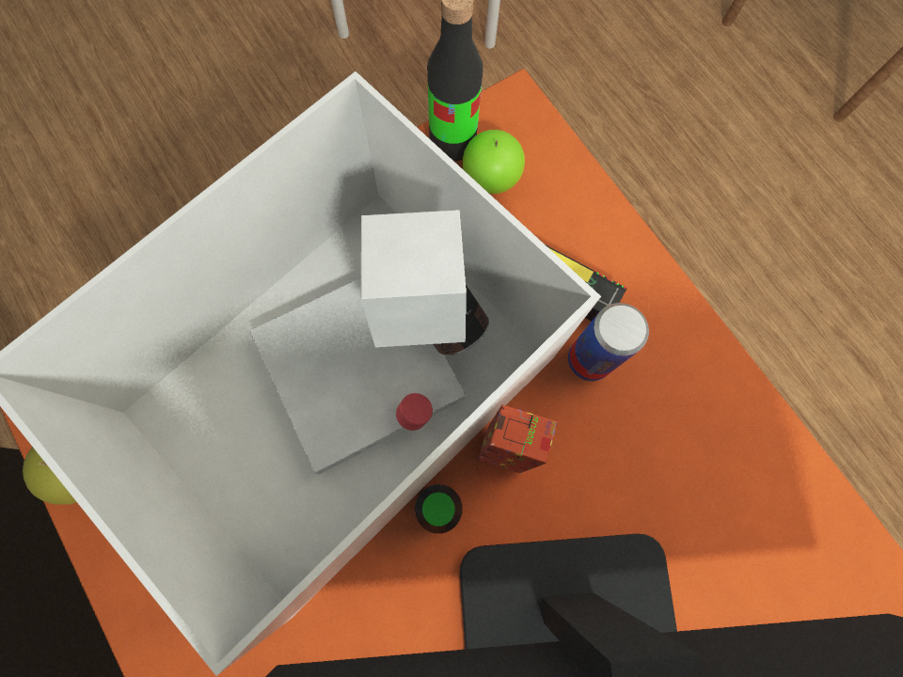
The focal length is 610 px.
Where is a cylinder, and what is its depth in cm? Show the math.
Position in the image: (414, 412)
Endpoints: (400, 425), (426, 399)
Span in pixels = sqrt((426 - 400)**2 + (425 - 399)**2) = 37 px
Real span ~ 3.9 cm
Depth = focal length * real span / span in pixels = 610 * 3.9 / 37 = 64.3 cm
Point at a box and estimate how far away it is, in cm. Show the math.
Position in the image: (346, 376)
Endpoints: (324, 295), (391, 436)
Span in pixels = sqrt((391 - 324)**2 + (436 - 295)**2) = 156 px
Real span ~ 17.8 cm
Depth = focal length * real span / span in pixels = 610 * 17.8 / 156 = 69.6 cm
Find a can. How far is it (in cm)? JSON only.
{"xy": [609, 341], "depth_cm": 58.0}
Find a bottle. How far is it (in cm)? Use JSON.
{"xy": [438, 509], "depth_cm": 56.3}
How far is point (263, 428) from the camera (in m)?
0.68
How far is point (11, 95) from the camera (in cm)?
152.1
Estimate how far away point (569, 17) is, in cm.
161.0
